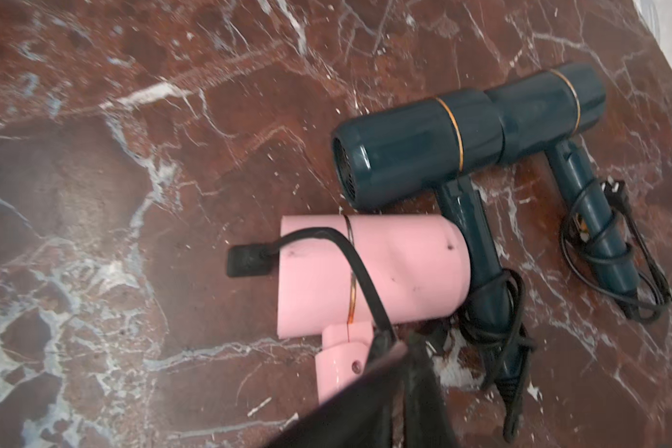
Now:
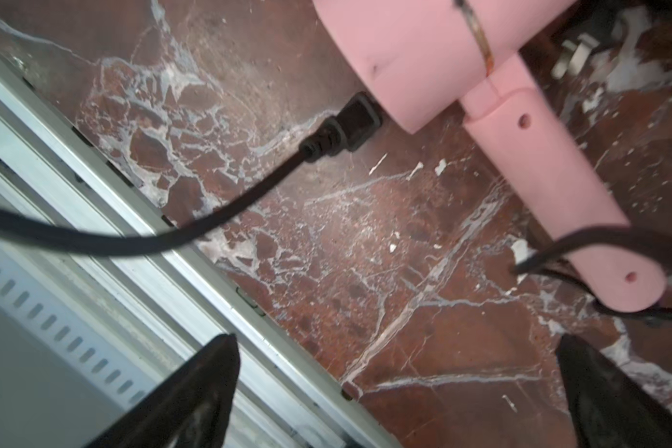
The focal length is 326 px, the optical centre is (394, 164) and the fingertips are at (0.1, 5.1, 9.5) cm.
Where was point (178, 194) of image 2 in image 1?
[23, 394]
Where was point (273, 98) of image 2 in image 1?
[194, 318]
